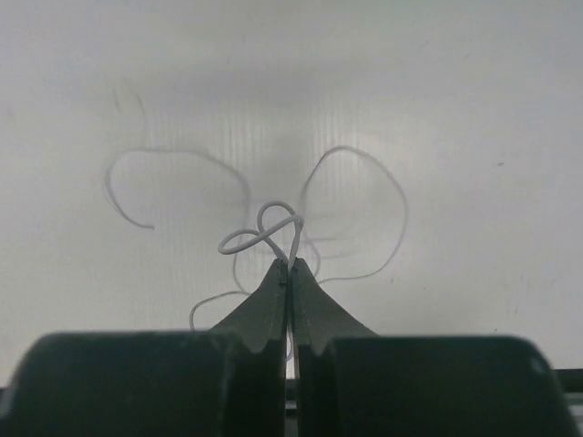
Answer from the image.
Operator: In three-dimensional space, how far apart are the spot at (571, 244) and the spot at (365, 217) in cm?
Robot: 16.5
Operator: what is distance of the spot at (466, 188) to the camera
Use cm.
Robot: 26.5
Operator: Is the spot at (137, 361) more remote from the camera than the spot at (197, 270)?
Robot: nope
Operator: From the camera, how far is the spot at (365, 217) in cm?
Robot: 27.0
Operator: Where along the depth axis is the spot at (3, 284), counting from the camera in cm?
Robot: 28.3
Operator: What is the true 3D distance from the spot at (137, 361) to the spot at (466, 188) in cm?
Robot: 27.7
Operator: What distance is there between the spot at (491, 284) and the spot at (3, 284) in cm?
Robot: 39.1
